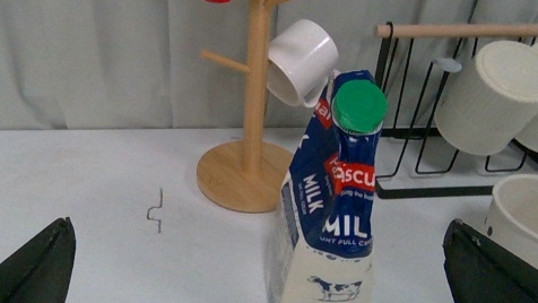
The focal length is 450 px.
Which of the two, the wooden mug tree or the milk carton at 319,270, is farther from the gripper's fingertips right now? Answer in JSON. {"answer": "wooden mug tree"}
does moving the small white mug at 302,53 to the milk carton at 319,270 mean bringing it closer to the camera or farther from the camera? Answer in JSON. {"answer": "closer"}
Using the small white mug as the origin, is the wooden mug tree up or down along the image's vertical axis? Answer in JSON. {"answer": "down"}
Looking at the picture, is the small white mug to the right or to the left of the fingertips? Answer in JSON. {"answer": "right"}
